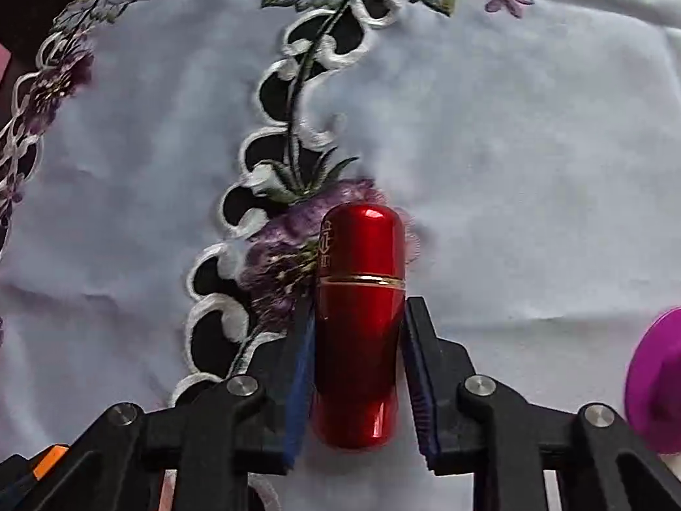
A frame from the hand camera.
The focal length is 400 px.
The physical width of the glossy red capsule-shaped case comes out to 2.3 centimeters.
